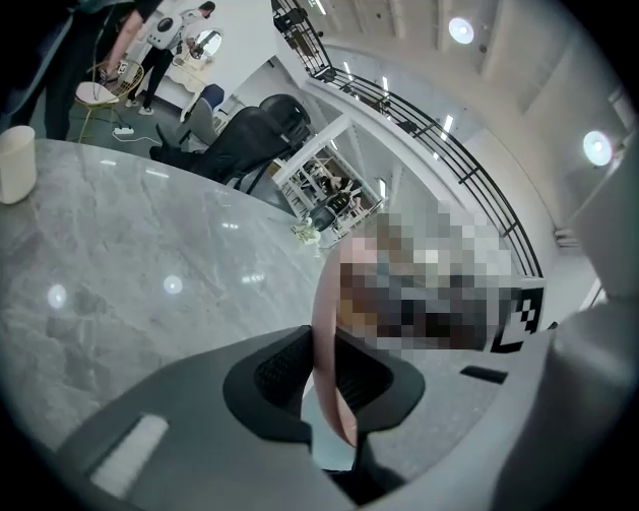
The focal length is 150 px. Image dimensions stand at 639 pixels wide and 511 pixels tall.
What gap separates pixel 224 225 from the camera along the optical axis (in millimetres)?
392

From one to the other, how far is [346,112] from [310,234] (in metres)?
3.61

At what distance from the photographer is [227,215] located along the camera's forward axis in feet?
1.38

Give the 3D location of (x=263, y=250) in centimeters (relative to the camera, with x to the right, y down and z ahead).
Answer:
(-18.3, -1.6, 48.2)

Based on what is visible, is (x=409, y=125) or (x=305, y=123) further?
(x=409, y=125)

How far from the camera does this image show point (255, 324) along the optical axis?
0.31 metres

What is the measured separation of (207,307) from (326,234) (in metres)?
3.22

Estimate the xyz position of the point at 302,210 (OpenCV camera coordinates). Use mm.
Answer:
(-430, -1113, 3687)

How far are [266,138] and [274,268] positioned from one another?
64.7cm

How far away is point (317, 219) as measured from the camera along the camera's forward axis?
2566mm

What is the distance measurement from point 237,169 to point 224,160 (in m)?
0.11

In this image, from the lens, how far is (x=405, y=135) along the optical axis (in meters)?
2.12

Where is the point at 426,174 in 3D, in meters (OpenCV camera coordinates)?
(1.843, -1.398, 2.127)

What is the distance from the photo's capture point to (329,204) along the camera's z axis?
2417 millimetres

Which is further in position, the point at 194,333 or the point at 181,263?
the point at 181,263

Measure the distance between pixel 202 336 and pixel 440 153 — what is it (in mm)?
3864

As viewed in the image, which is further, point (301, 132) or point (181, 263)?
point (301, 132)

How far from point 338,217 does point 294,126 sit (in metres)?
2.05

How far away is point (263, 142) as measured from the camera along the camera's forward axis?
646 mm

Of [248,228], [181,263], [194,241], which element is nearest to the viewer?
[181,263]

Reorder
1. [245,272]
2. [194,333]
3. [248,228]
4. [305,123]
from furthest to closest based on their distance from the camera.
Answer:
[305,123] > [248,228] > [245,272] > [194,333]

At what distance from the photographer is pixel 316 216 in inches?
100.45

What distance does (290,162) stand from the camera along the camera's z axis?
3.10 metres
